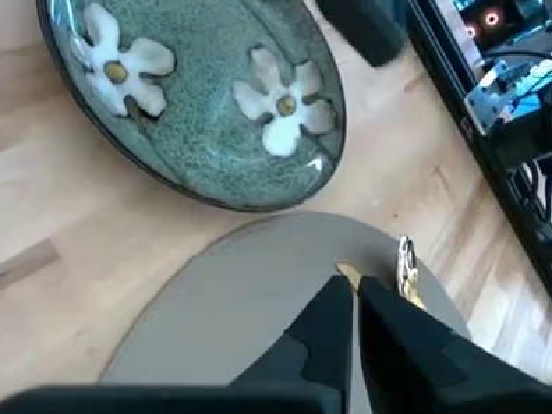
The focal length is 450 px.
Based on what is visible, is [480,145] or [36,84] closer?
[36,84]

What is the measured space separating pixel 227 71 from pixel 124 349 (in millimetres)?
189

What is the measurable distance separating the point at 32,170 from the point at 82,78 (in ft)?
0.17

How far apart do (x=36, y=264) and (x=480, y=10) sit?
267.6 cm

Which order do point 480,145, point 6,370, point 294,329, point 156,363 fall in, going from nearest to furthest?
point 294,329 → point 6,370 → point 156,363 → point 480,145

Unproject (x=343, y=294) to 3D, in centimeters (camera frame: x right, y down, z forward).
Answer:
(1.4, 1.8, 9.1)

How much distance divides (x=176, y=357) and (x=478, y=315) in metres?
0.33

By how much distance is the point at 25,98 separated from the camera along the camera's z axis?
24.2cm

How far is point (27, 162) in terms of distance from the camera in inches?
9.15

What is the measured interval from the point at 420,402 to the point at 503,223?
0.55 m

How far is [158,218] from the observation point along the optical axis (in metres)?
0.27

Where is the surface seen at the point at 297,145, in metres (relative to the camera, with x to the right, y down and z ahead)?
(0.016, -0.044, 0.330)

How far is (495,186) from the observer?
550 millimetres

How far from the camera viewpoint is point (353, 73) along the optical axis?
0.43 meters

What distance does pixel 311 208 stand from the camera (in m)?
0.34

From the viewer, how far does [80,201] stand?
0.24 metres

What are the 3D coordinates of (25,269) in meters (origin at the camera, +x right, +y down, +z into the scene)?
(-0.114, 0.029, 0.217)

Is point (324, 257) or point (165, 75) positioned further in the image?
point (324, 257)

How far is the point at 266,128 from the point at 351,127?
0.368ft

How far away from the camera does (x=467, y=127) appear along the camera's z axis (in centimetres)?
54.0

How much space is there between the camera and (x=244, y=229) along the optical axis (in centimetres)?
29.9

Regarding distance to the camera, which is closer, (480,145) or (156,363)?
(156,363)

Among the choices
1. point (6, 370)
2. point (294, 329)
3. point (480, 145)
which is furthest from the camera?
point (480, 145)
